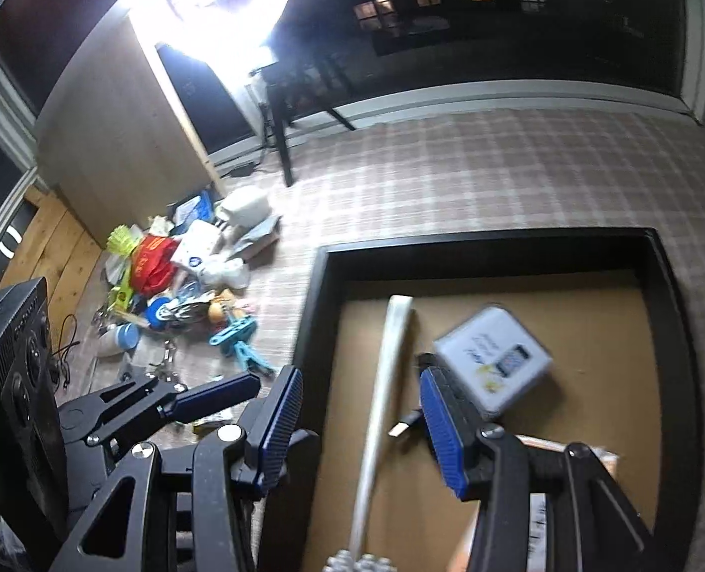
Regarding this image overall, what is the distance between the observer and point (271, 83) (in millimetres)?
360

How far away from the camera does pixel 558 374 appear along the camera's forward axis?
0.192 meters

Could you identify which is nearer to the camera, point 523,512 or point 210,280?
point 523,512

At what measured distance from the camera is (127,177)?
1.617 feet

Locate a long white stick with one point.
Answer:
(383, 385)

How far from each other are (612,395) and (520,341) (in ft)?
0.320

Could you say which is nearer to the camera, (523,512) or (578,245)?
(523,512)

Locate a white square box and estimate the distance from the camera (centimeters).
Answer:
(493,355), 19.1 centimeters

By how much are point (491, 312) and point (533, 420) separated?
0.294ft

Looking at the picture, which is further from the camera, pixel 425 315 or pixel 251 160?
pixel 251 160

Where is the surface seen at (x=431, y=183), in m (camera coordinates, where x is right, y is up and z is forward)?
(0.093, 0.123, 0.345)

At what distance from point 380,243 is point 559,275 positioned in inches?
6.48

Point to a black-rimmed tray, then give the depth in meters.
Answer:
(485, 245), 0.231 meters

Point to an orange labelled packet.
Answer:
[535, 511]

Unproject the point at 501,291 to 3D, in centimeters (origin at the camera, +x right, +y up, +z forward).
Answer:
(12.9, -0.4, 24.6)

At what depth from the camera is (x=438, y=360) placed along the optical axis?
20.7 cm

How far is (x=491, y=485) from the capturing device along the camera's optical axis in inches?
2.11

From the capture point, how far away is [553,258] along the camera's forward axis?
0.222 meters

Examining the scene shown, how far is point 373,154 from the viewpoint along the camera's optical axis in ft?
1.363

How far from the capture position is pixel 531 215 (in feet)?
0.901

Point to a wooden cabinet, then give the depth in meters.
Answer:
(124, 150), 0.443 meters

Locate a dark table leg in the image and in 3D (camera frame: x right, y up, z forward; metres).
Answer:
[282, 145], at (-0.103, 0.206, 0.411)

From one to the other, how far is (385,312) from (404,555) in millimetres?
210
